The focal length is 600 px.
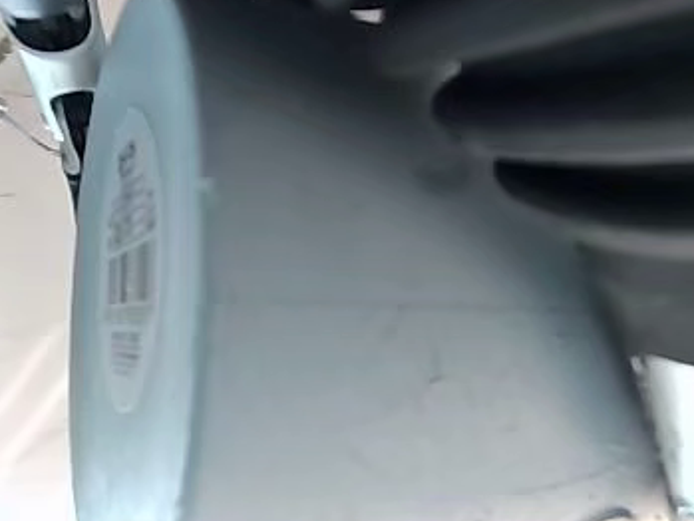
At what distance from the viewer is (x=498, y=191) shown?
75 millimetres

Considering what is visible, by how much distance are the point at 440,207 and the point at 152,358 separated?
3.9 centimetres

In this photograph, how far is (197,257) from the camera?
6.4 centimetres

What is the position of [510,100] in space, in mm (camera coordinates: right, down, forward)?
(18, -17, 64)

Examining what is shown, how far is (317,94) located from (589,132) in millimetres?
32

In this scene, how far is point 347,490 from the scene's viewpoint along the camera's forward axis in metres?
0.069

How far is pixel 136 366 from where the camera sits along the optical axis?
0.253ft

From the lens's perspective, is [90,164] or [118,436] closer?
[118,436]

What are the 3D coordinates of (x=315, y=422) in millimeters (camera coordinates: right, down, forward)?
(-4, 18, 67)

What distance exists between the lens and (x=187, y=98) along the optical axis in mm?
67

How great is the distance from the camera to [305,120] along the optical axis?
0.232 ft

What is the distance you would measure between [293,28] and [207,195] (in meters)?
0.026

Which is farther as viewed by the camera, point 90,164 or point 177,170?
point 90,164

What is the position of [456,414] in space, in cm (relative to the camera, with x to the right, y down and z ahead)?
(1.3, 1.8, 7.4)

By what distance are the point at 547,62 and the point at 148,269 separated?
0.052 meters

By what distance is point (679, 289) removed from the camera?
0.214ft

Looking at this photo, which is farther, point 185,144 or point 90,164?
point 90,164

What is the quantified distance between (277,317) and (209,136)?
0.070 ft

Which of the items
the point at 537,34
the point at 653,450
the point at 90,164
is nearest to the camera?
the point at 537,34

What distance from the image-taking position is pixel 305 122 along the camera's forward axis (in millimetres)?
71

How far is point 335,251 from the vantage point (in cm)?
6.8

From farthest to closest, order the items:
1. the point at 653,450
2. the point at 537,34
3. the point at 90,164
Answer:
the point at 90,164, the point at 653,450, the point at 537,34

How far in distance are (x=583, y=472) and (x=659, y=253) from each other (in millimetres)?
34
